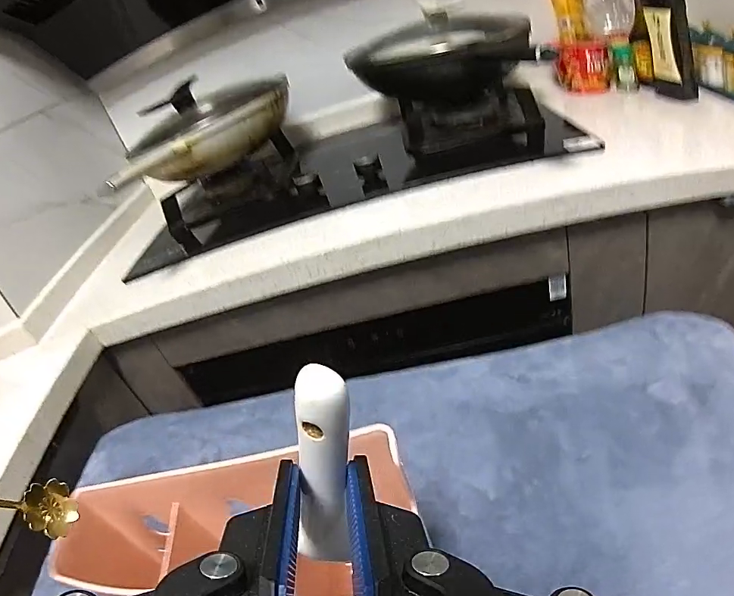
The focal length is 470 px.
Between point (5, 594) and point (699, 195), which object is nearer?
point (5, 594)

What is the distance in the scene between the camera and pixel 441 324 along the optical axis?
631 mm

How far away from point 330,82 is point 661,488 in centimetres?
98.3

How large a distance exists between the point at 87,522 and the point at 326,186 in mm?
595

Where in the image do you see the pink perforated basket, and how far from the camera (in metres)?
(185, 517), 0.221 metres

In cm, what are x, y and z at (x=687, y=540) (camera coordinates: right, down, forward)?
(21.2, 14.4, 21.9)

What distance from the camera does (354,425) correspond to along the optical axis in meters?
0.388

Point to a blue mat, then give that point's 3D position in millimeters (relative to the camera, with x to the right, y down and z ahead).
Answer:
[586, 457], at (160, 108, 297)

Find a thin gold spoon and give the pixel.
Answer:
[48, 510]

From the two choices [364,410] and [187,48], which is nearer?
[364,410]

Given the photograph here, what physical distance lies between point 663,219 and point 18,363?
0.985 metres

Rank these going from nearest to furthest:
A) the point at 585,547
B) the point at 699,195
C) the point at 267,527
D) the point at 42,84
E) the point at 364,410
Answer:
the point at 267,527 < the point at 585,547 < the point at 364,410 < the point at 699,195 < the point at 42,84

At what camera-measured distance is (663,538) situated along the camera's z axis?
8.98 inches

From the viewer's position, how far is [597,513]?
261 mm

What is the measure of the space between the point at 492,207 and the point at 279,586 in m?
0.504

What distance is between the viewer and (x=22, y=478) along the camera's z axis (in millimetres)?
416

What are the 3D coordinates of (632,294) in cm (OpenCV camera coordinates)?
(37.6, -1.6, 59.2)

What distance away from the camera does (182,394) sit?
70.9cm

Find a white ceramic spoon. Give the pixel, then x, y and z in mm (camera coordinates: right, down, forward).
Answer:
[321,434], at (-10, 31, 103)

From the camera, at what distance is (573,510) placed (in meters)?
0.268

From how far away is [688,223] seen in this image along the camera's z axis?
0.522m
